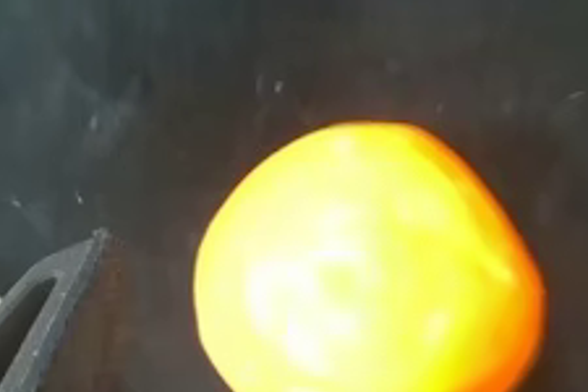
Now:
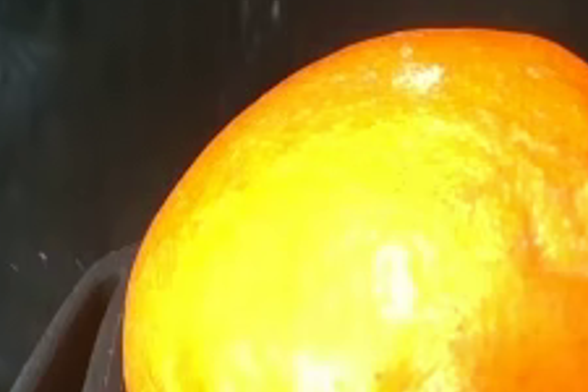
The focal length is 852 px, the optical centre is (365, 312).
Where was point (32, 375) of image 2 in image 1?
on the gripper
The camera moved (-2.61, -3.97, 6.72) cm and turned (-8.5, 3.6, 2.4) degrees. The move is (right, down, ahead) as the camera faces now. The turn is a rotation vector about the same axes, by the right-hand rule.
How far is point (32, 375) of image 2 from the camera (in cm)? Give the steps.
Match in image 1: it moves with the camera, so can't triangulate
Depth ≈ 9.5 cm
